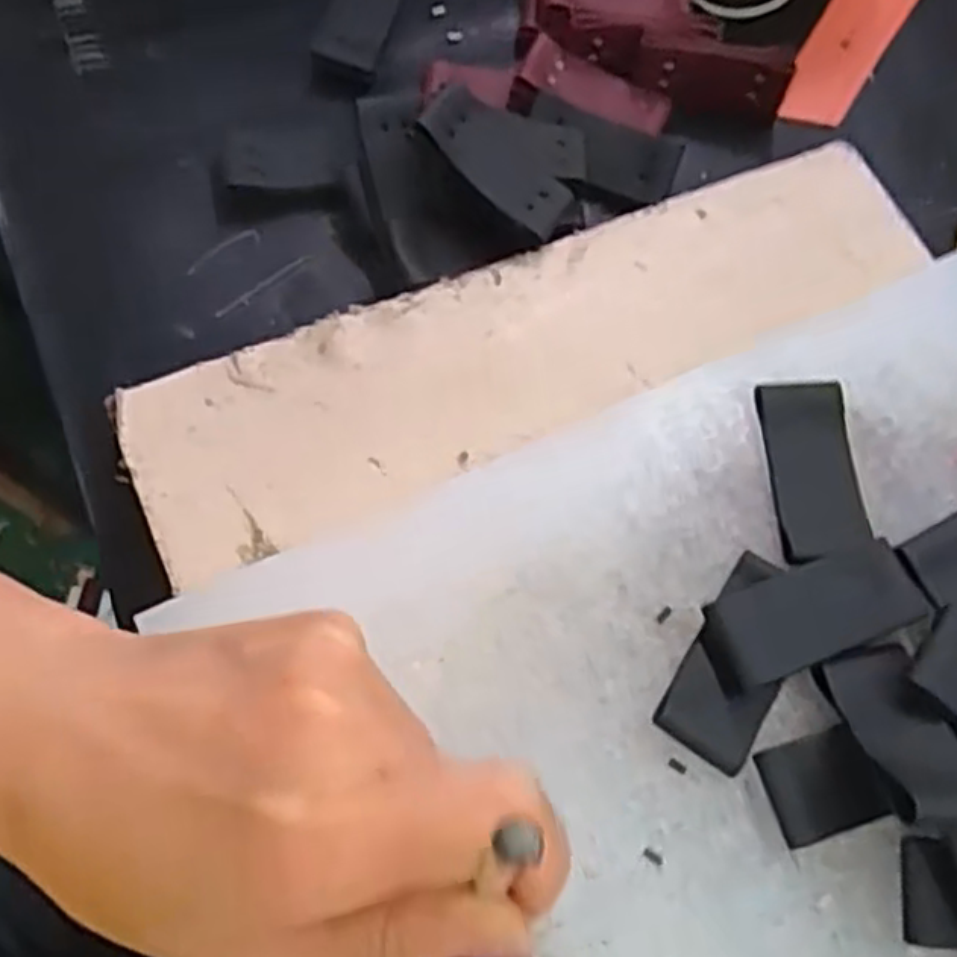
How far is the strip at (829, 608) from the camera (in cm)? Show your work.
Edges: (707, 653), (905, 571)
Real span ≈ 6.2 cm
Apparent span = √((905 - 707)² + (653 - 571)²) = 214 px
Focal length ≈ 980 px
Distance from the camera = focal length × real span / apparent span = 980 × 6.2 / 214 = 28.4 cm
